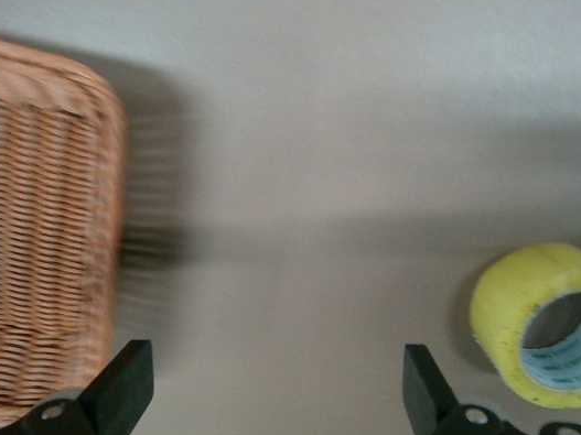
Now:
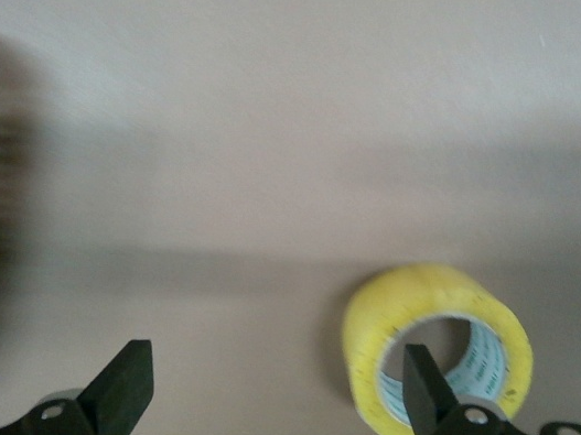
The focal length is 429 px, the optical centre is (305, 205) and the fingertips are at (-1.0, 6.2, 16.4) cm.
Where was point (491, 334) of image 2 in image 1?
out of view
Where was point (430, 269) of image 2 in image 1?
[556, 250]
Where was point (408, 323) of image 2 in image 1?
[548, 299]
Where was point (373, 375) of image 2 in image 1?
[516, 345]
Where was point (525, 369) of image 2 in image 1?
out of view
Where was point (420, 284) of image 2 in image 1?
[554, 264]
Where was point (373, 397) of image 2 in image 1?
[515, 363]
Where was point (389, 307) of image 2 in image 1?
[529, 286]
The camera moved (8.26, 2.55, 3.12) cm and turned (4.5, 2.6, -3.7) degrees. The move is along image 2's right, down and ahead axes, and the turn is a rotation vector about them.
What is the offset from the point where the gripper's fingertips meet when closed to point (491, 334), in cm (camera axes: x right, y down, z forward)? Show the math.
Same point in image 1: out of view, so can't triangulate
Depth ≈ 26.3 cm
Right of the camera = (x − centre x) × depth / focal length = (491 − 305) × 26.3 / 429 = 11.4 cm
Down from the camera = (y − centre y) × depth / focal length = (334 − 205) × 26.3 / 429 = 7.9 cm
From the fingertips = (right, down, depth) − fingertips = (11.4, 7.9, 26.3) − (-1.0, 6.2, 16.4) = (12.4, 1.7, 9.9) cm
Would the fingertips close on that exact spot? no
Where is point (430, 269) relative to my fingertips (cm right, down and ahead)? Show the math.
Same point in image 1: (556, 250)
Lens distortion: small
With the camera's turn undone = (556, 250) rotated by (-4.5, -2.6, 3.7) degrees = (529, 298)
Disparity in x = 529 − 430 = 99 px
Pixels from centre = 529 − 305 = 224 px
Depth = (focal length × move right − pixels from centre × move ahead) / disparity = (429 × 8.26 − 224 × 3.12) / 99 = (3543.54 − 698.88) / 99 = 2844.66 / 99 = 28.7 cm
Right of the camera = (x − centre x) × depth / focal length = (430 − 305) × 28.7 / 429 = 8.4 cm
Down from the camera = (y − centre y) × depth / focal length = (269 − 205) × 28.7 / 429 = 4.3 cm
From the fingertips = (right, down, depth) − fingertips = (8.4, 4.3, 28.7) − (-1.0, 6.2, 16.4) = (9.4, -1.9, 12.3) cm
Would the fingertips close on that exact spot? no
